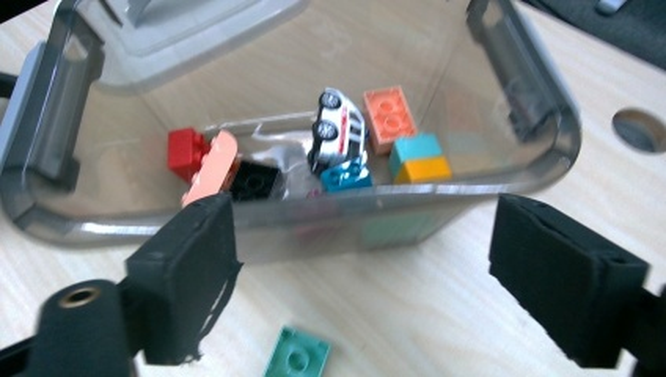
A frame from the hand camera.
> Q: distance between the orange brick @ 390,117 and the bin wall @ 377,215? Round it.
~16 centimeters.
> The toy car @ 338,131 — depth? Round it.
~24 centimeters.
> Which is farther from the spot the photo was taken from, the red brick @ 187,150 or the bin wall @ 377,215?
The red brick.
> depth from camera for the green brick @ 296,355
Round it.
~21 centimeters.
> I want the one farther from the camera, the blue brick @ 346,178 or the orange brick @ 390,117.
The orange brick.
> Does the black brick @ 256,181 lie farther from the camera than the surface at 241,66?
No.
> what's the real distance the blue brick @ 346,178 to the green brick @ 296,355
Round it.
~12 centimeters.
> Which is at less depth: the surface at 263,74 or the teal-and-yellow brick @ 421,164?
The teal-and-yellow brick @ 421,164.
